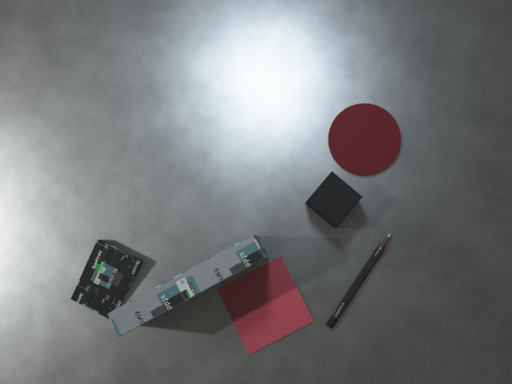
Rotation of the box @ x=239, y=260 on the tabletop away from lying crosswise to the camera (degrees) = 28
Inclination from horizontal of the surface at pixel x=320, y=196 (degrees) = 1
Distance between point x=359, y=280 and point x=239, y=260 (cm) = 17
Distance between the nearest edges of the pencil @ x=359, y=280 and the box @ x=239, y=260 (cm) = 11
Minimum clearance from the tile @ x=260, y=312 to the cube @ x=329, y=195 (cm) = 7
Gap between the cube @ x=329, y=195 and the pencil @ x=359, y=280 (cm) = 6
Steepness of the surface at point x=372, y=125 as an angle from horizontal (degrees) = 0
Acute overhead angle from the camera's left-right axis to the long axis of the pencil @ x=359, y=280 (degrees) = 56
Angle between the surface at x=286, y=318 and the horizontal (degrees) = 0
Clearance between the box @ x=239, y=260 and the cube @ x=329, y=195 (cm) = 7
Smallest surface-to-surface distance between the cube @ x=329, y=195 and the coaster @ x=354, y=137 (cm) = 2
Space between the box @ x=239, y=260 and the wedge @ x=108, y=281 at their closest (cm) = 1
